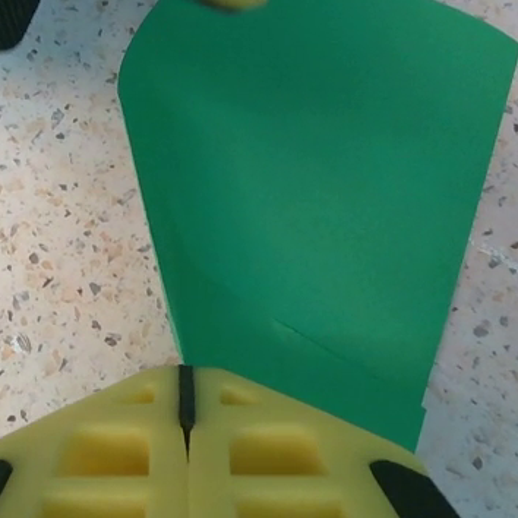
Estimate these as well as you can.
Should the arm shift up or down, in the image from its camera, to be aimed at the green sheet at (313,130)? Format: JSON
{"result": "up"}

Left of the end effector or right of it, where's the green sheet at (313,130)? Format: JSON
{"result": "right"}

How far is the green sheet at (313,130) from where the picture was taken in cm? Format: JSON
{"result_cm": 14.5}

